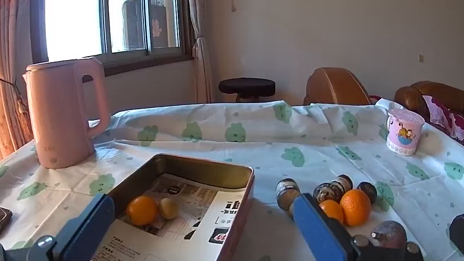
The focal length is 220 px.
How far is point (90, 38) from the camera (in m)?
1.242
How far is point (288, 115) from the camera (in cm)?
46.0
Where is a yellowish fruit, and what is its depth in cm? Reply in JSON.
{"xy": [168, 208], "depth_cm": 24.2}
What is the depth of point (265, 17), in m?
2.176
